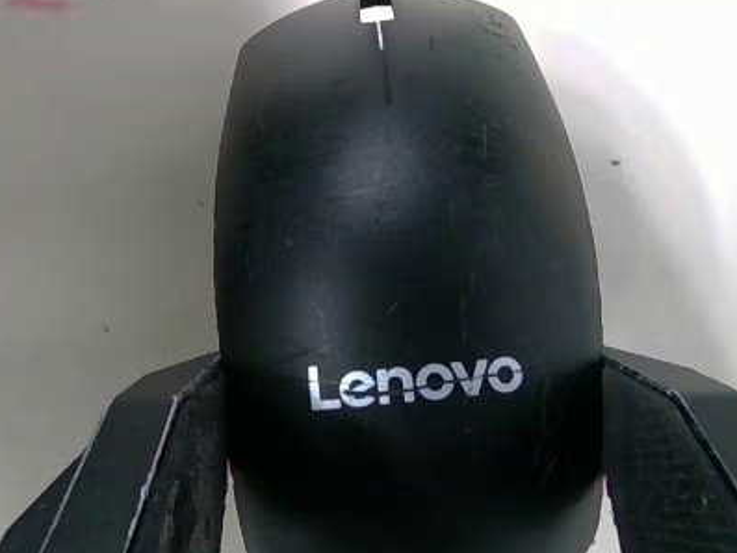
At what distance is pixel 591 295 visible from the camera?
0.098m

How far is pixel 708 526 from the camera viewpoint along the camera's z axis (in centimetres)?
6.5

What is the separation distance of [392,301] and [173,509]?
34 millimetres

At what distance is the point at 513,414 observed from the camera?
0.085 m

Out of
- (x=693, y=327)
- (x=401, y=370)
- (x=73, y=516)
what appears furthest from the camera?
(x=693, y=327)

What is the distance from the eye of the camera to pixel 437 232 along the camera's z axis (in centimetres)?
8.9

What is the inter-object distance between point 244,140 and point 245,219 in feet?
0.044

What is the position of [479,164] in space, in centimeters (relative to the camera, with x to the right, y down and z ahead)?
(1.4, -1.4, 9.4)

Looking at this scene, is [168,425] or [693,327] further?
[693,327]

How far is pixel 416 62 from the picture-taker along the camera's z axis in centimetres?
10.1

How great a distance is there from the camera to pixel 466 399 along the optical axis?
0.275ft

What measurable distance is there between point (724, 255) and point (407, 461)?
12.3 cm

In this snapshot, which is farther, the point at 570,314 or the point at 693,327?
the point at 693,327

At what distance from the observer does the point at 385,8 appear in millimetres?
108

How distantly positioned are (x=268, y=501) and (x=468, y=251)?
39mm

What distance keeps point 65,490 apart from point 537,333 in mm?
55

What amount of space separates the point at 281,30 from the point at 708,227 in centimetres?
11.5

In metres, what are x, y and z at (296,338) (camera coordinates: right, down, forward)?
(-0.009, 0.007, 0.087)

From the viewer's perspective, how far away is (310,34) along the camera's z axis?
108 millimetres

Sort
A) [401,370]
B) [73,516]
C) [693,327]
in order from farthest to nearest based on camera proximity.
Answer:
1. [693,327]
2. [401,370]
3. [73,516]

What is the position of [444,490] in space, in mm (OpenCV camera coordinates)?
(9, 24, 82)

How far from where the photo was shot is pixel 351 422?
8.3 cm

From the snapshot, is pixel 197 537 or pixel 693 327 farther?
pixel 693 327
